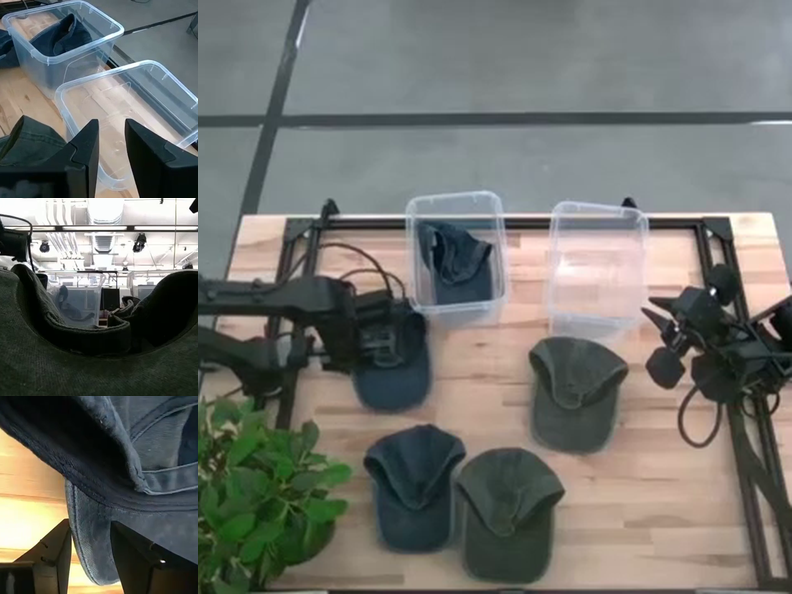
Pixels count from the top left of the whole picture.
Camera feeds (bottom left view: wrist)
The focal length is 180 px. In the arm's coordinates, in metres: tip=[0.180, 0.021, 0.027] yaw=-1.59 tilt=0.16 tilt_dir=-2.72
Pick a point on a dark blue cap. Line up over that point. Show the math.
Dark blue cap: at (89, 534)
Going straight down, the gripper lands at: (92, 525)
Error right in the image ≈ -0.002 m
Error up in the image ≈ -0.005 m
Image right, in the arm's axes = (cos(yaw), sin(yaw)) = (cos(-1.59), sin(-1.59)) = (-0.019, -1.000)
Image up, in the arm's axes = (-sin(yaw), cos(yaw)) = (1.000, -0.019)
Move = error right × image right + error up × image up = -0.002 × (-0.019, -1.000) + (-0.005) × (1.000, -0.019) = (-0.005, 0.002) m
New position = tip + move = (0.180, 0.021) + (-0.005, 0.002) = (0.175, 0.023) m
Length of the move = √((-0.005)² + 0.002²) = 0.005 m
Lined up already (within 0.02 m)? 0.005 < 0.02, so yes
